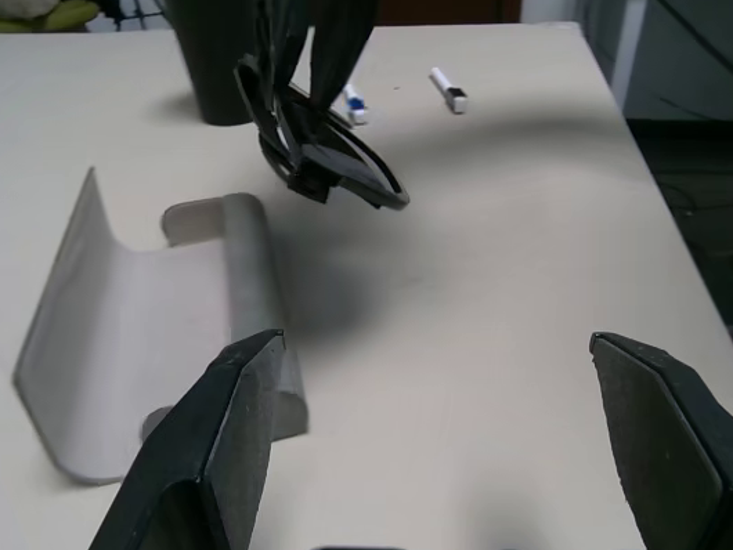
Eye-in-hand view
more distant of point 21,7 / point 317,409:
Point 21,7
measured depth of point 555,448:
0.184 meters
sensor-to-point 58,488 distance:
0.190 meters
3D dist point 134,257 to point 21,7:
1.570 meters
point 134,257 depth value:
0.305 meters
